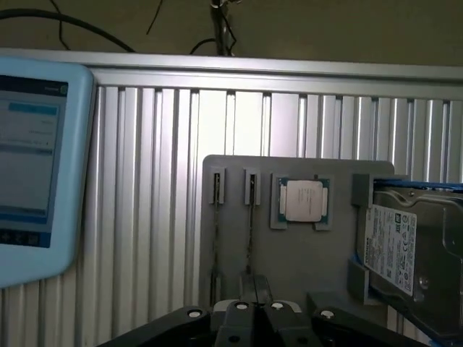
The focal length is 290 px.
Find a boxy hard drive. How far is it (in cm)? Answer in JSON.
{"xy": [405, 254], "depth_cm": 21.9}
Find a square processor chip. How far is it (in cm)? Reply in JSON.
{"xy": [302, 200], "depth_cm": 29.2}
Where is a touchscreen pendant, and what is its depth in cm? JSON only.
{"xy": [43, 165], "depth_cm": 27.8}
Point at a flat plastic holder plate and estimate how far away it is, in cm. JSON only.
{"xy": [319, 254], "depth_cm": 30.6}
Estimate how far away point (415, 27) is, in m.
1.223
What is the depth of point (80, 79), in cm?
27.7
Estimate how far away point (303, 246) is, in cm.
30.6
